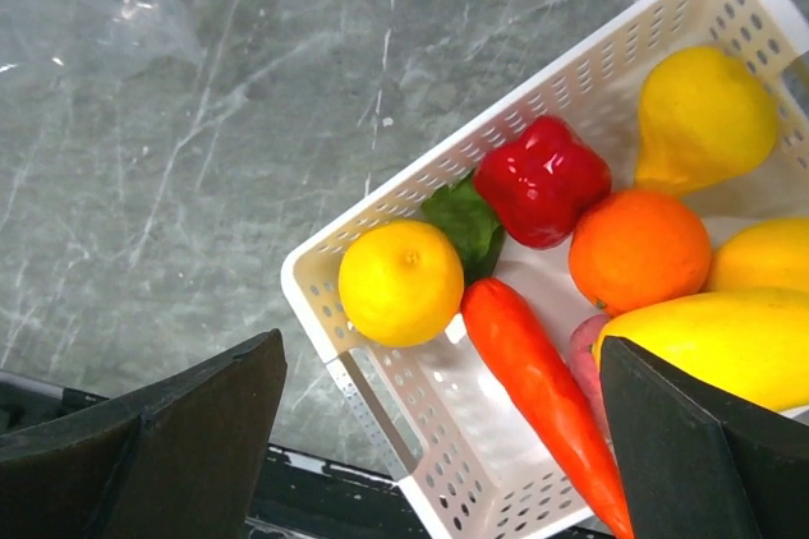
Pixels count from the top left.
(1) Which vertical rule-of-thirds line is the red pepper @ column 542, row 179 nearer to: right or left?
1) right
2) left
Solution: 1
(2) Starting your eye at the red pepper @ column 542, row 179 in the image and moving it to the lemon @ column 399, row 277, does your gaze move right or left?
1) right
2) left
Solution: 2
